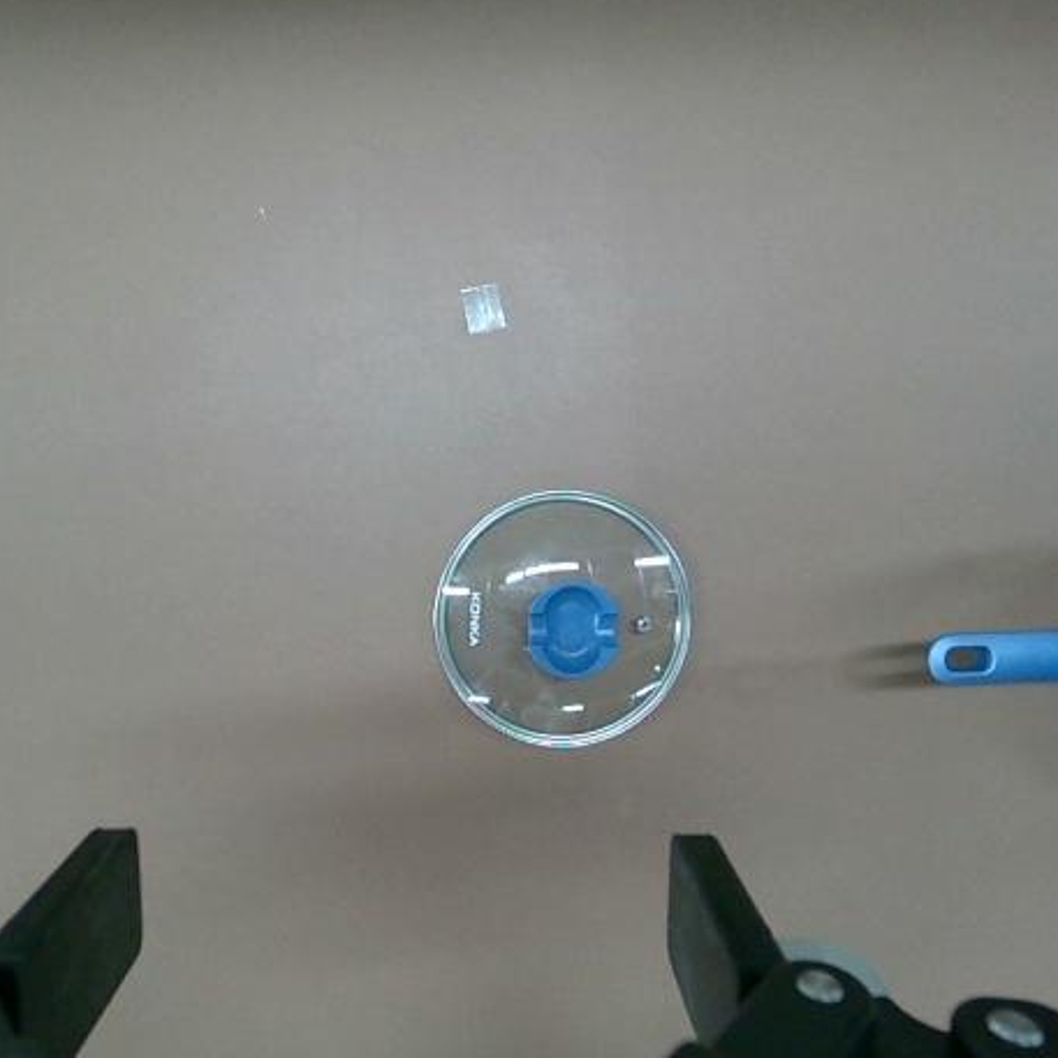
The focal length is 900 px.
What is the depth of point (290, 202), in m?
0.59
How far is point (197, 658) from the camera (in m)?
0.60
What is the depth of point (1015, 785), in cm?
61.3
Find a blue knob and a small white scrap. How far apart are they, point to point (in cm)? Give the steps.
Blue knob: pixel (575, 616), depth ≈ 56.1 cm
Small white scrap: pixel (482, 299), depth ≈ 59.6 cm
Difference across the image ≈ 21.4 cm
Depth difference = 59.6 - 56.1 = 3.5 cm
Distance = sqrt(difference across the image^2 + depth difference^2) = sqrt(21.4^2 + 3.5^2) = 21.7 cm
